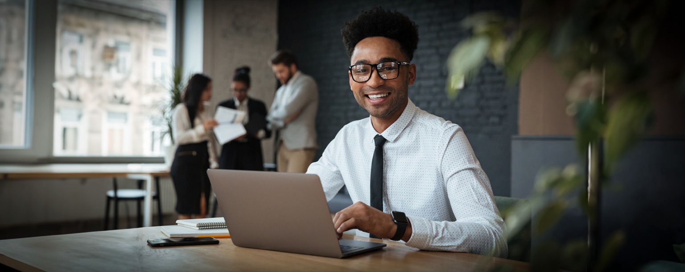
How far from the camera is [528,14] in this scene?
380 mm

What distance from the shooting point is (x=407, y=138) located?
1.65m

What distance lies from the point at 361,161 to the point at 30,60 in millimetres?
4687

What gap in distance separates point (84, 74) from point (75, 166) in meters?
1.21

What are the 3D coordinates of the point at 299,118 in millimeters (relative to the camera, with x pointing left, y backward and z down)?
(375, -4879, -157)

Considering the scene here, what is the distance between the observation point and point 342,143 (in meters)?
1.79

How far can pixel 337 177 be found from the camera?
1822mm

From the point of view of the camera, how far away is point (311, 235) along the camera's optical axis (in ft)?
3.74

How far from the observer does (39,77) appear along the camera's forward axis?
5277 millimetres

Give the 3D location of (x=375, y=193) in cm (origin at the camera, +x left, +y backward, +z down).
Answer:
(-9, -157, 16)

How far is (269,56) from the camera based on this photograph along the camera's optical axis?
680cm

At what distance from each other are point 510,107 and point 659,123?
2.04m

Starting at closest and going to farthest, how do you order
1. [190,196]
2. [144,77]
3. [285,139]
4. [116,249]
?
1. [116,249]
2. [190,196]
3. [285,139]
4. [144,77]

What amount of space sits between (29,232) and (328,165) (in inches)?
164

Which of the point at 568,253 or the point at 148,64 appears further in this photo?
the point at 148,64

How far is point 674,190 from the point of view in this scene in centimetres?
236

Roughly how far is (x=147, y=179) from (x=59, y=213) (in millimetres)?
1291

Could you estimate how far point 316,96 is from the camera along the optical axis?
4938 mm

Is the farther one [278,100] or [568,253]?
[278,100]

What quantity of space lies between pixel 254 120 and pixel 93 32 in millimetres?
2315

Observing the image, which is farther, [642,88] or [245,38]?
[245,38]

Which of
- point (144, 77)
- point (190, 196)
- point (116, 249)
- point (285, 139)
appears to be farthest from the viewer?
point (144, 77)

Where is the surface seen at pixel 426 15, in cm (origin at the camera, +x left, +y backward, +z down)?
(-85, -561, -121)
